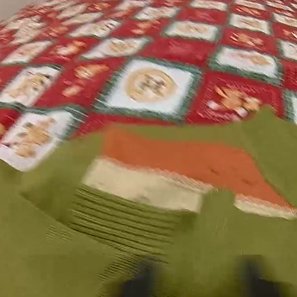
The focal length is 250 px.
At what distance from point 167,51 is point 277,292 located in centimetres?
30.3

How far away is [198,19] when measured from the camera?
1.341ft

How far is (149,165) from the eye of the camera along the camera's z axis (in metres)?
0.162

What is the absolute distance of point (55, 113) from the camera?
0.790 feet

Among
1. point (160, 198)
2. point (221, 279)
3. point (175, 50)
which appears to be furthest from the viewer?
point (175, 50)

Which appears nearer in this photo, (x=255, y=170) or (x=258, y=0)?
(x=255, y=170)

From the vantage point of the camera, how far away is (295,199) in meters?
0.149

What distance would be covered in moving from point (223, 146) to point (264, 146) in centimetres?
3.5

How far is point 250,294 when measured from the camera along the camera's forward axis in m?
0.070

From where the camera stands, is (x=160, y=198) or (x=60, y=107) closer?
(x=160, y=198)

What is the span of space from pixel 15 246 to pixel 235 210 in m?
0.138

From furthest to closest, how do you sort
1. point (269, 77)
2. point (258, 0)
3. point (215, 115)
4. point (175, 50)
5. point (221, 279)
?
point (258, 0) > point (175, 50) > point (269, 77) > point (215, 115) > point (221, 279)

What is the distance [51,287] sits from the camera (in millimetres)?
108

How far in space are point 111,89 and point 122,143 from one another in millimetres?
102

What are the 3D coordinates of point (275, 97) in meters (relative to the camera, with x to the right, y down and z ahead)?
(0.131, -0.060, 0.236)

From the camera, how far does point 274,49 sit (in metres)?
0.326

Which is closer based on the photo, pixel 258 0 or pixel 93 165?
pixel 93 165

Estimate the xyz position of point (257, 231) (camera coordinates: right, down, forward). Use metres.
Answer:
(0.065, 0.049, 0.133)

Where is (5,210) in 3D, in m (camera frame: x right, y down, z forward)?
(-0.096, 0.034, 0.139)

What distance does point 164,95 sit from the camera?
0.248 m

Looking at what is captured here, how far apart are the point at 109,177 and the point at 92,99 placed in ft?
0.401

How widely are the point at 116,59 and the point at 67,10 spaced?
18.51 inches

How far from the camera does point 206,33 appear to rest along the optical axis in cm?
35.7
